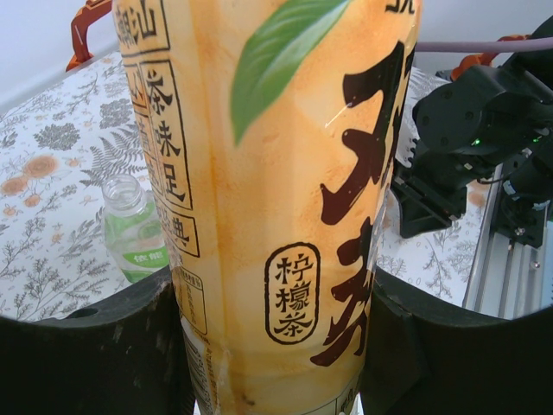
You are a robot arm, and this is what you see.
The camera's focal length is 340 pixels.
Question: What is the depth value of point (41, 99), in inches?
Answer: Its depth is about 21.2 in.

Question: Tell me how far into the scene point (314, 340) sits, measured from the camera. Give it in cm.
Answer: Depth: 8.1 cm.

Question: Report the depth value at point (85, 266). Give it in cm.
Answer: 39.3 cm or so.

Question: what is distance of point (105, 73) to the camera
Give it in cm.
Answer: Looks like 59.3 cm.

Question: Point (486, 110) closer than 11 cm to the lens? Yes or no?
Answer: no

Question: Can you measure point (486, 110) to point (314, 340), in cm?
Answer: I'd say 25.4 cm.

